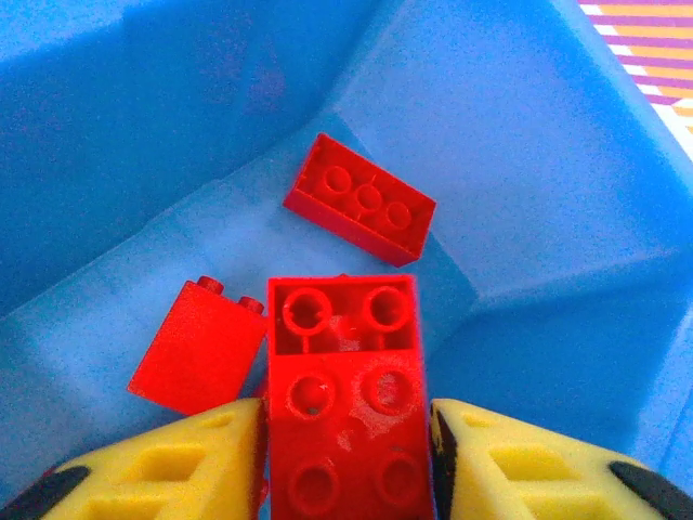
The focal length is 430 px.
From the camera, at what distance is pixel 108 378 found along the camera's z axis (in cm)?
15.1

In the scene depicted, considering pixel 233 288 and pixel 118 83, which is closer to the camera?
pixel 118 83

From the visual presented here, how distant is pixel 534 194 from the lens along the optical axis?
0.545 ft

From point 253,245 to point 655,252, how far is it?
0.150m

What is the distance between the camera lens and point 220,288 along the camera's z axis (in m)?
0.154

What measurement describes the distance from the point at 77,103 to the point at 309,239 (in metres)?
0.118

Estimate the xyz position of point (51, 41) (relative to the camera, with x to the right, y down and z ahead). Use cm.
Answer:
(-4.7, -3.5, 6.8)

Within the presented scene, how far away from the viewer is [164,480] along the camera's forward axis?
0.238ft

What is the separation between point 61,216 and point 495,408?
14.3 cm

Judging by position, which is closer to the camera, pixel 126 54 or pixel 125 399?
pixel 126 54

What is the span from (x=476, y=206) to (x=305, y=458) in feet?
0.469

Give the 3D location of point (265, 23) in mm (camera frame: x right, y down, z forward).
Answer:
(-19, -61, 107)

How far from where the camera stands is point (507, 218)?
0.595 ft

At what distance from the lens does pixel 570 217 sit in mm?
161

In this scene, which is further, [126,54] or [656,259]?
[656,259]

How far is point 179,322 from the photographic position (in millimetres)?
135

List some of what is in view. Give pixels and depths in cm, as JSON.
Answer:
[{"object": "red studded plastic brick", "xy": [347, 401], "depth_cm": 8.2}]

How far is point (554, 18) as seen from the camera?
0.128 meters
